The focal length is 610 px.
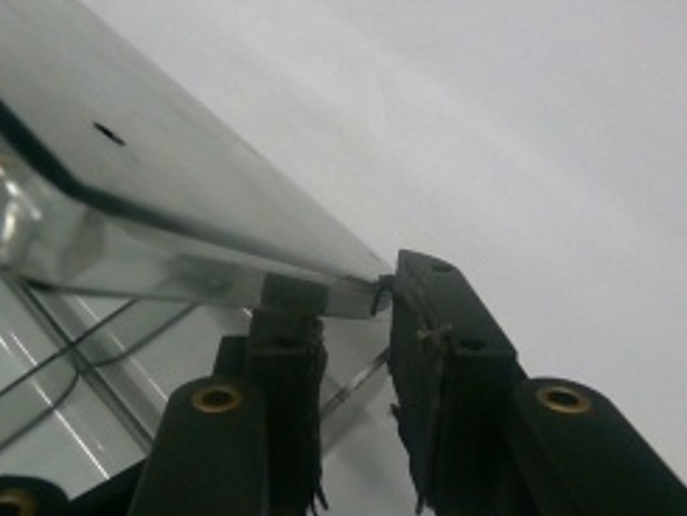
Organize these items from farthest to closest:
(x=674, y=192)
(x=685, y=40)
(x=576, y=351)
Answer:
(x=685, y=40) > (x=674, y=192) > (x=576, y=351)

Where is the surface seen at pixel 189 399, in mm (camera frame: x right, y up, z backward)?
(-19, -17, -71)

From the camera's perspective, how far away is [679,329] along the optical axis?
216 millimetres

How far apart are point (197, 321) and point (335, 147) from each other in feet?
0.303

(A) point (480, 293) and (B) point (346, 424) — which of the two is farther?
(A) point (480, 293)

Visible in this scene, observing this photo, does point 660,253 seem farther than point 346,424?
Yes

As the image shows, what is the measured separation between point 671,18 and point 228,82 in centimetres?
23.0

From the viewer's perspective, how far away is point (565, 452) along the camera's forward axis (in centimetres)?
6.6

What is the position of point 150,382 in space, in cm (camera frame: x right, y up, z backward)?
(-5.7, -3.7, -17.5)

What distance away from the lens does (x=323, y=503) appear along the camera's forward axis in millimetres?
164

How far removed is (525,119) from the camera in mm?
266

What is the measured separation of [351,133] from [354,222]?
4.5 cm

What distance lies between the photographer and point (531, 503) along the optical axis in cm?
7.1

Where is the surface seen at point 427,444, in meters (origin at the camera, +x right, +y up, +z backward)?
(0.011, -0.025, -0.083)

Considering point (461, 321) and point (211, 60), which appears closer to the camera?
point (461, 321)

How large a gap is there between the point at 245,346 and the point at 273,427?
0.012 metres

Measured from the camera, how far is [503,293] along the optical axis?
21.4 centimetres

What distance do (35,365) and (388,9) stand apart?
0.225m

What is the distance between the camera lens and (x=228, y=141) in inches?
9.25

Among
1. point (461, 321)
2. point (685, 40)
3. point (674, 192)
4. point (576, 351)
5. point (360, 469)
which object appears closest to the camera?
point (461, 321)

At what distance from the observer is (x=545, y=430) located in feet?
0.228

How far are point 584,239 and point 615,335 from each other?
3.9 cm

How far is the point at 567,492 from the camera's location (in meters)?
0.060
